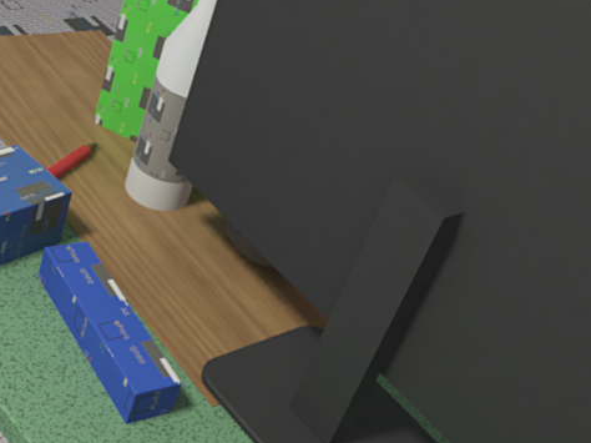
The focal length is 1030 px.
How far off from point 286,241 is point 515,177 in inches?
10.37

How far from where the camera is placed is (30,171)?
1.04m

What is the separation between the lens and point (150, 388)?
35.14 inches

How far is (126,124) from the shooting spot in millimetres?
1260

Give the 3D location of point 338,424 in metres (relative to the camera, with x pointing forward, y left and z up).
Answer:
(0.929, -0.038, -0.182)

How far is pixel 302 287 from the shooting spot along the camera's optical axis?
0.97 metres

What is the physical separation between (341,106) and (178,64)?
25.1 cm

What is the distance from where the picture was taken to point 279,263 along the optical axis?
3.226ft

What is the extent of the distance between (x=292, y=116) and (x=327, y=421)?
277 millimetres

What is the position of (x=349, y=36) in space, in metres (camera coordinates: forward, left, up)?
(0.867, -0.045, 0.154)

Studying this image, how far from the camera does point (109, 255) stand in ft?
3.54

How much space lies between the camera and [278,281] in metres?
1.14

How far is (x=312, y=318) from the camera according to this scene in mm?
1106

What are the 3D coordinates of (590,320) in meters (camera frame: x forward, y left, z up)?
(0.757, -0.212, -0.071)

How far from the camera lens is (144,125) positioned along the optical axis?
44.70 inches
